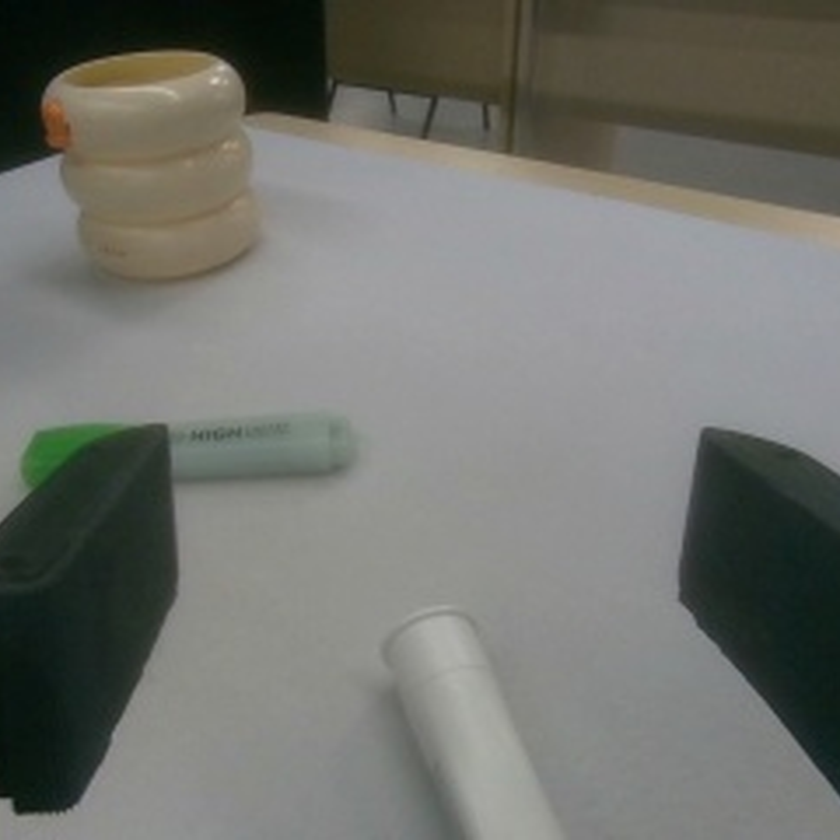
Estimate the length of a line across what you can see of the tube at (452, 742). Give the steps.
Real size: about 2.3 cm
Endpoints: (420, 756), (510, 718)
Size in the image = sqrt((510 - 420)^2 + (756 - 718)^2) = 98 px
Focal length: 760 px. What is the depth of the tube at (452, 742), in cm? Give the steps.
Distance from the camera = focal length * real size / size in the image = 760 * 2.3 / 98 = 17.8 cm
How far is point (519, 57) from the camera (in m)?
1.757
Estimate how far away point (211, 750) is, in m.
0.197
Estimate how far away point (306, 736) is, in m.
0.199
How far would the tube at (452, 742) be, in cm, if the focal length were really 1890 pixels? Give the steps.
Distance from the camera = focal length * real size / size in the image = 1890 * 2.3 / 98 = 44.4 cm
